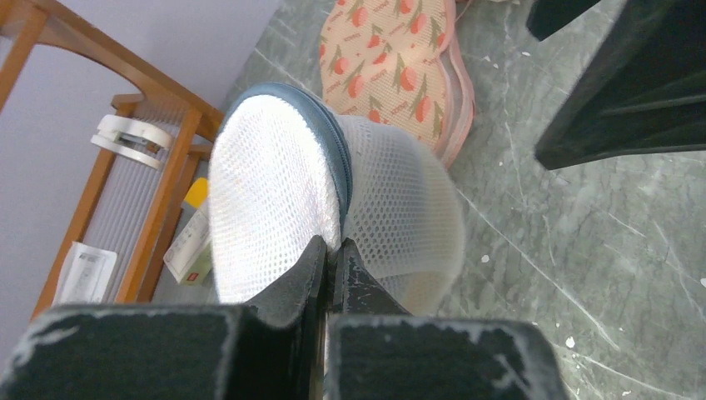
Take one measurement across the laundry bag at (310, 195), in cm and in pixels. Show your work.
Real size ≈ 15.7 cm
Edges: (209, 190), (459, 204)
Apparent size = sqrt((459 - 209)^2 + (204 - 190)^2) = 250 px
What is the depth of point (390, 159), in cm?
17.5
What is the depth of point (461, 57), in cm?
42.1
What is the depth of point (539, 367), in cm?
3.1
